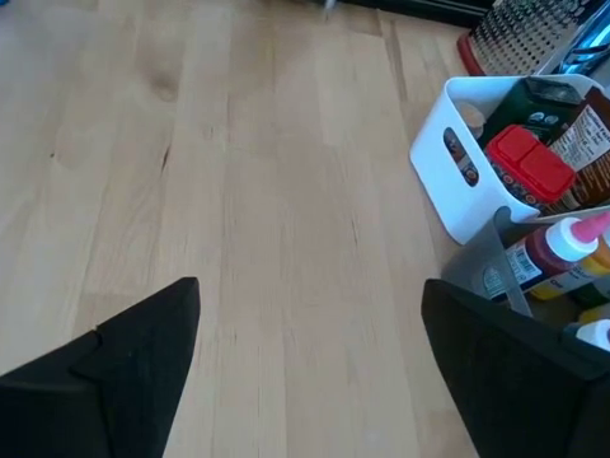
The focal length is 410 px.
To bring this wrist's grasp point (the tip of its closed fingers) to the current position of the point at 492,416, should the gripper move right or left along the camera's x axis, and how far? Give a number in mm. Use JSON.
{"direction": "right", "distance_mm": 33}

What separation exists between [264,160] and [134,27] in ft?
0.67

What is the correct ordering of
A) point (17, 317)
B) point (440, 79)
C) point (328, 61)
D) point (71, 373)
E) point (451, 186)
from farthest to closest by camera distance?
point (440, 79) > point (328, 61) > point (451, 186) > point (17, 317) > point (71, 373)

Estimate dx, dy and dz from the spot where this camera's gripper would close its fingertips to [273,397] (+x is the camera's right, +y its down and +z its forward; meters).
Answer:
(-0.024, 0.095, 0.166)

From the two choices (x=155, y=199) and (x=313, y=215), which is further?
(x=313, y=215)

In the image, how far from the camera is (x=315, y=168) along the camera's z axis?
38.3 cm

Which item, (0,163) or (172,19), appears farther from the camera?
(172,19)

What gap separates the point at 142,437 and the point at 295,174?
0.31 m

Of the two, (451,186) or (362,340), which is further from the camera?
(451,186)

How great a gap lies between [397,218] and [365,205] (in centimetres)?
3.1

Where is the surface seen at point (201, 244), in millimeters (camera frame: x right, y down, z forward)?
(-80, 12, 315)

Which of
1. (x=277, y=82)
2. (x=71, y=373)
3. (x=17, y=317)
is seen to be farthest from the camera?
(x=277, y=82)

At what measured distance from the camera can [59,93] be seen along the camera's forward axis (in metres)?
0.35

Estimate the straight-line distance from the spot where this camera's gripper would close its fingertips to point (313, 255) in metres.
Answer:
0.23

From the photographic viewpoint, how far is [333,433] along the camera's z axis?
0.28m

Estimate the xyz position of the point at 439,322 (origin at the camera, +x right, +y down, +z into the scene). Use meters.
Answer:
(0.032, 0.022, 0.100)

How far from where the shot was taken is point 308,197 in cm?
36.5

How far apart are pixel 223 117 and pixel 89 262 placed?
0.18 metres

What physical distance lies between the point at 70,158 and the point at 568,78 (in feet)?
1.51

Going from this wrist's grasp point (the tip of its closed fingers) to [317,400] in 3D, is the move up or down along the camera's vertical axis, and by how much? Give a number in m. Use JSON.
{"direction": "down", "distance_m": 0.099}

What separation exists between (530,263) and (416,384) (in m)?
0.12

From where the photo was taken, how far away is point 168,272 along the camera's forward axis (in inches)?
11.68

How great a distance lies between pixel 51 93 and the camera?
1.129 feet

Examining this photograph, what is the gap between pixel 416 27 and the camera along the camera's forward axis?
547mm

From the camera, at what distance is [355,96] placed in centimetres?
44.9

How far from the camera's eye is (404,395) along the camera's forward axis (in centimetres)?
30.2

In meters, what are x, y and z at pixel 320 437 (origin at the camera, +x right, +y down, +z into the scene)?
(0.010, 0.136, 0.272)
